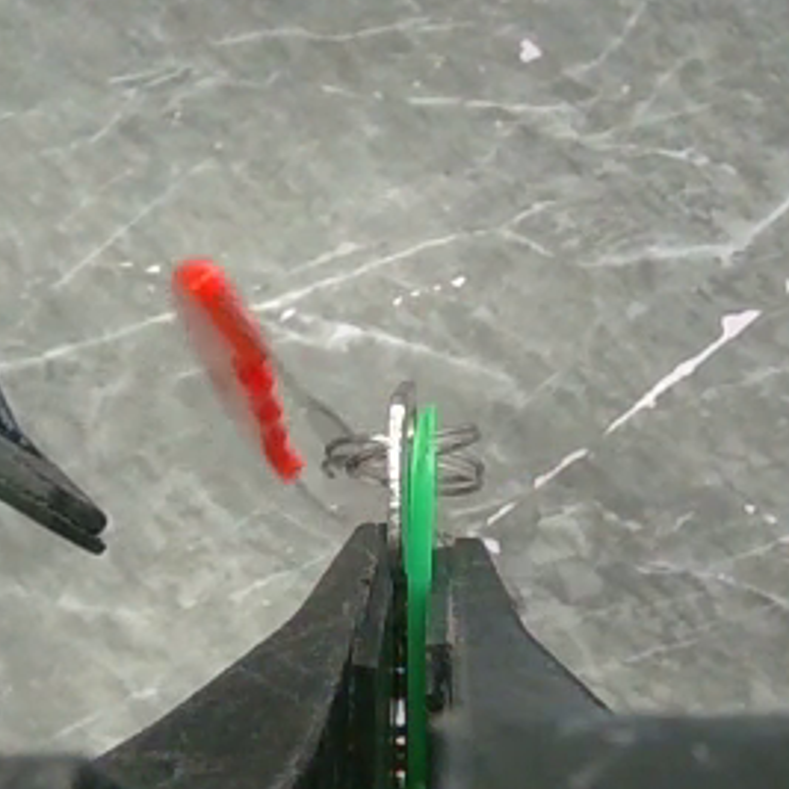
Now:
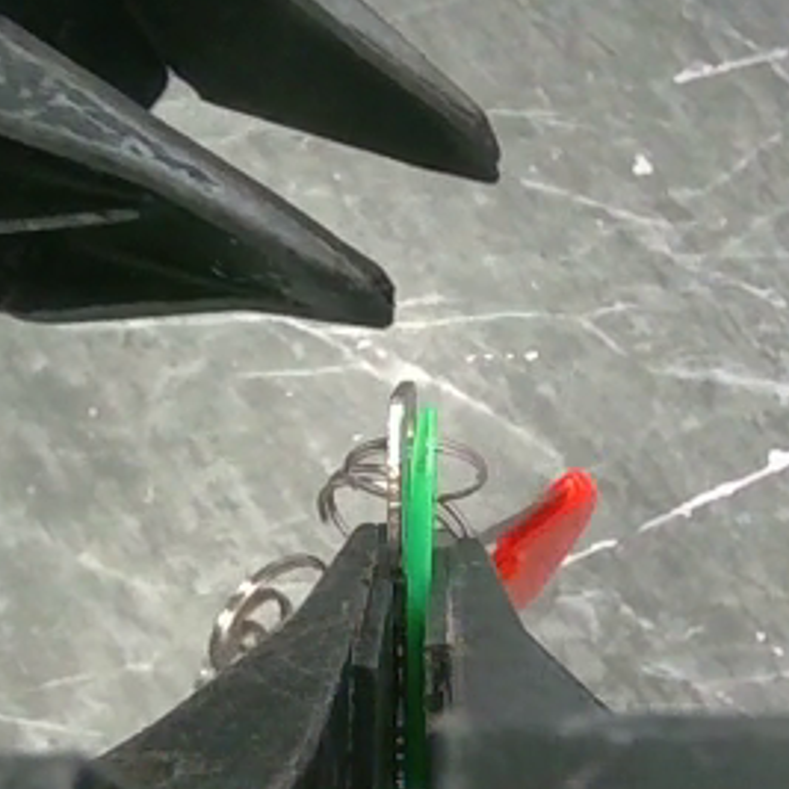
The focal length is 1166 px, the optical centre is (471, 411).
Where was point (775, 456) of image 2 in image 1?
[729, 322]
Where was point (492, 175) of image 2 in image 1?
moved
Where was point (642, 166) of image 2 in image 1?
[529, 51]
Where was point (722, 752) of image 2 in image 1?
on the gripper
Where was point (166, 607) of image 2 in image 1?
[157, 628]
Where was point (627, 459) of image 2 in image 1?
[580, 363]
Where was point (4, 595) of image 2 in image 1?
out of view
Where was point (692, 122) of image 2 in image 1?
out of view
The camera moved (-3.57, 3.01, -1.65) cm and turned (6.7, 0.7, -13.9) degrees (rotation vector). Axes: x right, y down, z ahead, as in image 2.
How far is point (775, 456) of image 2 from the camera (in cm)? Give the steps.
Same point in image 1: (729, 322)
Lens distortion: small
With the camera's turn undone = (729, 322) rotated by (-6.7, -0.7, 13.9) degrees = (712, 520)
Disparity in y = 520 - 456 = 64 px
Pixels from centre = 520 - 411 = 109 px
Depth = (focal length * move down - pixels from centre * move ahead) / disparity = (1166 * 3.01 - 109 * (-1.65)) / 64 = (3509.66 - (-179.85)) / 64 = 3689.51 / 64 = 57.6 cm
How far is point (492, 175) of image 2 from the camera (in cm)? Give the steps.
Same point in image 1: it moved, so can't triangulate
Depth by eye ≈ 19.7 cm
